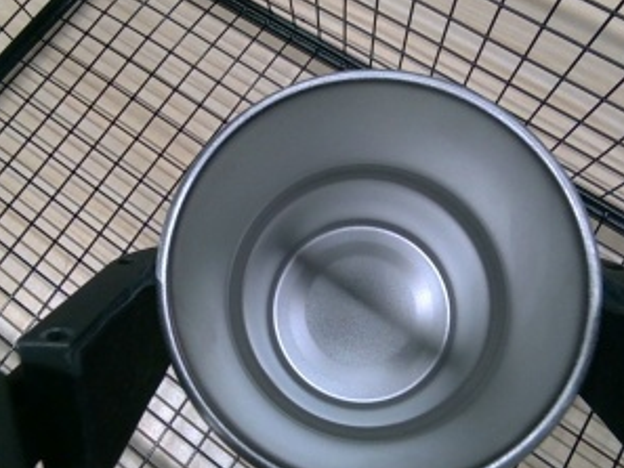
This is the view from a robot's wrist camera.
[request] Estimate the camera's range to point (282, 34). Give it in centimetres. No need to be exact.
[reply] That's 19 centimetres.
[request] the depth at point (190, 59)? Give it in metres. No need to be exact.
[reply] Its depth is about 0.20 metres.
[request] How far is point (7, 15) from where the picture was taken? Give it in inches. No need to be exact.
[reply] 8 inches from the camera.
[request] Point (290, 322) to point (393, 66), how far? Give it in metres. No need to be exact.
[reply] About 0.14 metres apart.
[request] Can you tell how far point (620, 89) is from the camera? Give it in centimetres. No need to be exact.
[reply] Somewhere near 18 centimetres.
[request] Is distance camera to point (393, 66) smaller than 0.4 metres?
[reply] yes
